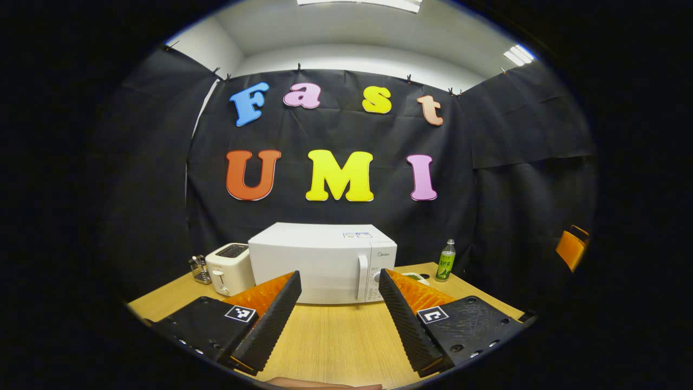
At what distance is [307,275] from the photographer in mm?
403

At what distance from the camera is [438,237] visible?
859 mm

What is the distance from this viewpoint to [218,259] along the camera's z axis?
37.9cm

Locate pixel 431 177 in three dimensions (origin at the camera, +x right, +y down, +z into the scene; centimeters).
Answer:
(48.7, -12.4, 87.3)

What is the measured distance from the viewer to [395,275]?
0.126 m

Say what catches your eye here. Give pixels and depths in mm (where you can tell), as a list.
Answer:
- small wire holder (199, 269)
- cream toaster (227, 267): 367 mm
- white microwave oven (319, 262): 402 mm
- light wooden bench (335, 341)
- upright green bottle (445, 261): 523 mm

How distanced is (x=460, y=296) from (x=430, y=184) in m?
0.663

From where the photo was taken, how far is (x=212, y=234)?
2.376 feet

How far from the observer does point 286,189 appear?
2.658 feet

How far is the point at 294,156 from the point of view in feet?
2.701

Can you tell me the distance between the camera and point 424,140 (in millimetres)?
901

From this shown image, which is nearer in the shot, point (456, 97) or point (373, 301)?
point (373, 301)

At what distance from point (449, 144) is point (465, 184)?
0.988 ft

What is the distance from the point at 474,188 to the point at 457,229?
12.64 inches

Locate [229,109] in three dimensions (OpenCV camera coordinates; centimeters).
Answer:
(-68.4, -59.9, 73.4)

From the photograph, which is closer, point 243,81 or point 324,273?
point 324,273

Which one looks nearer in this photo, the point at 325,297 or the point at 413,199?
the point at 325,297

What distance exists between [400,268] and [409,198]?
1.328 feet
